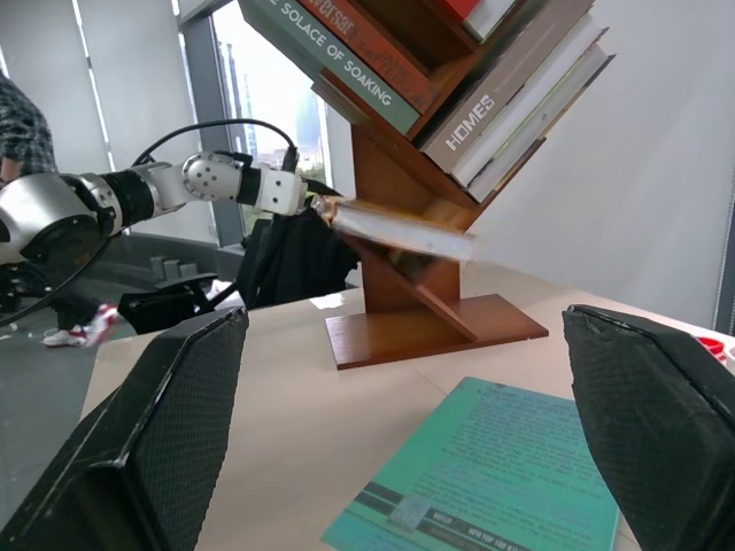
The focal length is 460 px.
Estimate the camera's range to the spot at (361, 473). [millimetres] It's about 372 mm away.
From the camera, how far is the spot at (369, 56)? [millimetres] I'd estimate 440 mm.
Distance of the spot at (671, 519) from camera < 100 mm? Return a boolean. True
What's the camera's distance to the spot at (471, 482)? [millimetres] Around 311 mm.
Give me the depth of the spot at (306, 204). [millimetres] About 497 mm from the camera.
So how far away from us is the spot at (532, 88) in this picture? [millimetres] Estimated at 472 mm.
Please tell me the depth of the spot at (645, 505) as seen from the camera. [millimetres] About 70 mm from the camera.
